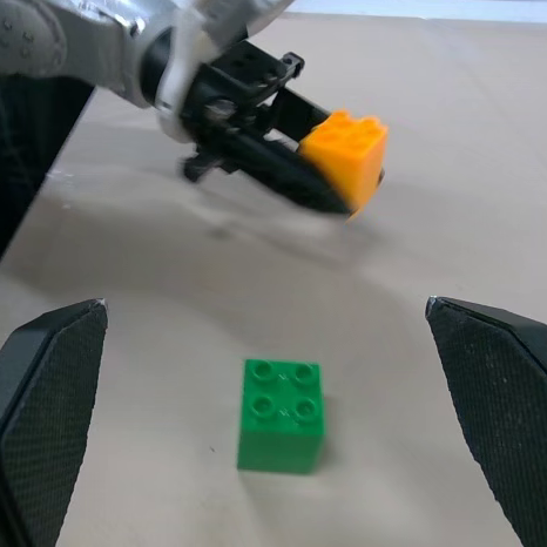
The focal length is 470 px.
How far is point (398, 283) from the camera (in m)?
0.271
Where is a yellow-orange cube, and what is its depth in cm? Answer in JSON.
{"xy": [346, 154], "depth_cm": 23.1}
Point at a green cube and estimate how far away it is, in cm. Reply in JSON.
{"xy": [283, 414], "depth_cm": 17.2}
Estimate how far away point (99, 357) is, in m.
0.097
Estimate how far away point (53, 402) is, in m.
0.071
